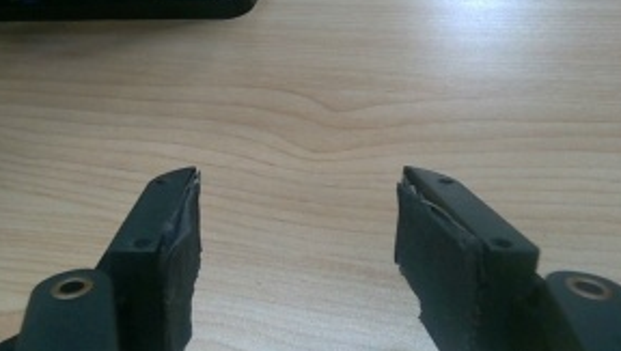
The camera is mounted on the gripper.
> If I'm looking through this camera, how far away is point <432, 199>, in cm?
9.3
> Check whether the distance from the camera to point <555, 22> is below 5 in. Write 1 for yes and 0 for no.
0
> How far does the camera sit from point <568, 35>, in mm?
223
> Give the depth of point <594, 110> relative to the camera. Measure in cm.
19.3
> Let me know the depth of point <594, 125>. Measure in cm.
18.8
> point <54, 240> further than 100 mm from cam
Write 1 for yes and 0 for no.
1
